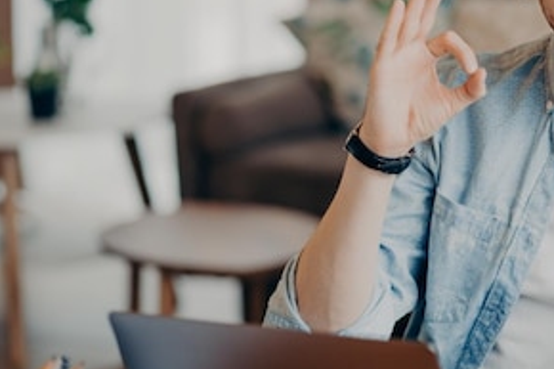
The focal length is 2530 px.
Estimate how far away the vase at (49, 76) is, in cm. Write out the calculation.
Edges: (57, 22), (37, 121)
Real size ≈ 21.2 cm
Size in pixels = √((57 − 37)² + (121 − 22)²) = 101 px
Distance from the camera = focal length × real size ÷ size in pixels = 2530 × 21.2 ÷ 101 = 531.0 cm
